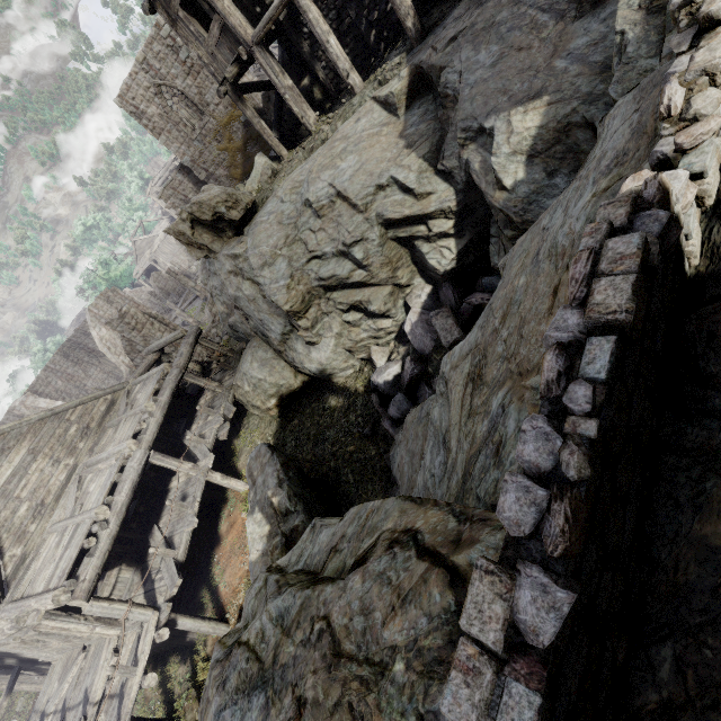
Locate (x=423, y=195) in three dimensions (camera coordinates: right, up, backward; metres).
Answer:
(1.57, 4.14, -9.05)

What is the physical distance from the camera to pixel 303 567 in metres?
3.53

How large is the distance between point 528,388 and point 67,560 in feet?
43.9

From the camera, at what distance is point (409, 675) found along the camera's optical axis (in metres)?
1.87

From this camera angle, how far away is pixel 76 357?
3659 centimetres

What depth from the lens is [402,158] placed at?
930 centimetres

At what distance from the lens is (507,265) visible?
14.8 feet

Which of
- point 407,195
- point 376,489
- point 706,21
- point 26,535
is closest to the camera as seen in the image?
point 706,21

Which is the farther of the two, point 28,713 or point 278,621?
point 28,713

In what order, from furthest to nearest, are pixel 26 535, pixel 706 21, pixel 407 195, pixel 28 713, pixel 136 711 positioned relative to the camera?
pixel 28 713 → pixel 136 711 → pixel 26 535 → pixel 407 195 → pixel 706 21

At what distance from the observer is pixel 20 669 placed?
1504 centimetres

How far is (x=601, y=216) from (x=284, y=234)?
11.1m

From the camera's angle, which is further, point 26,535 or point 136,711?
point 136,711

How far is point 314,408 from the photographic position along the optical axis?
14.1m

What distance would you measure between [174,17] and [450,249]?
12.1 metres

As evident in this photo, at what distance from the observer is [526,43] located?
6523 millimetres

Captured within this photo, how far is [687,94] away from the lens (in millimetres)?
2094

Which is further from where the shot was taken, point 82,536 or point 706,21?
point 82,536

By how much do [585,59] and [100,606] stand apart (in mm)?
16119

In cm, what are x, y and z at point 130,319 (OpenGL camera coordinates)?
(-1332, 238, -2084)

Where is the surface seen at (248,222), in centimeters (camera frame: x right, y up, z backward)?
(-442, 544, -1421)

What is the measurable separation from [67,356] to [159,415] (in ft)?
102

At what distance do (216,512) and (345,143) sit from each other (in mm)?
15020
